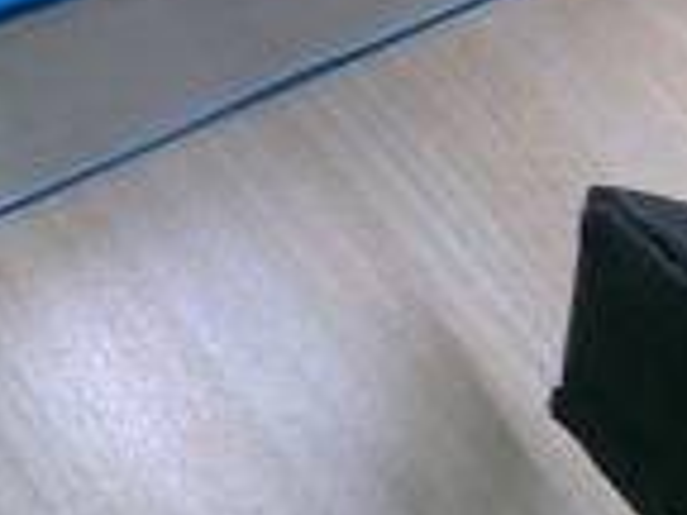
Of the two, point x=240, y=64 and point x=531, y=288, the one nearest the camera is point x=240, y=64.
Comparing how far point x=622, y=426 and point x=541, y=298 are from the camera, the farther is point x=541, y=298.
Looking through the camera, the pale wood-grain table at pixel x=360, y=479 is about 113 mm away.
Measured in 3D, the distance from the pale wood-grain table at pixel x=360, y=479 to point x=384, y=21 is 57 mm.
The picture puts point x=116, y=159 at a depth of 118 mm.
